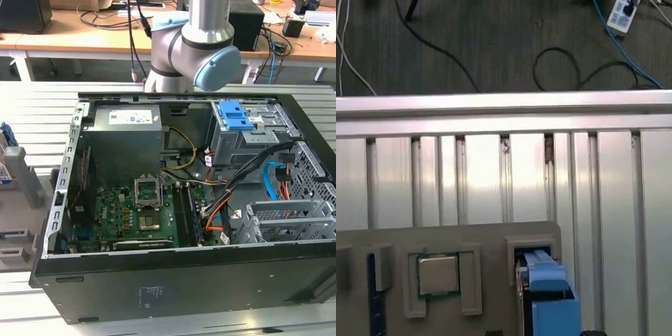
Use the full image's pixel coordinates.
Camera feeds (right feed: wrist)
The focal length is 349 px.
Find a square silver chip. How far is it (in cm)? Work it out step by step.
Location: (438, 277)
Edges: (437, 254), (440, 294)
Apparent size = √((440 - 437)² + (294 - 254)²) = 40 px
Real size ≈ 3.4 cm
Depth = focal length × real size / apparent size = 349 × 3.4 / 40 = 29.7 cm
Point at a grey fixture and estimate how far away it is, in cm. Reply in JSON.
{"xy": [349, 239], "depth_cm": 29.8}
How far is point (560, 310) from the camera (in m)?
0.15
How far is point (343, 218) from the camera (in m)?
0.31
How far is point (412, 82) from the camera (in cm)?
115.3
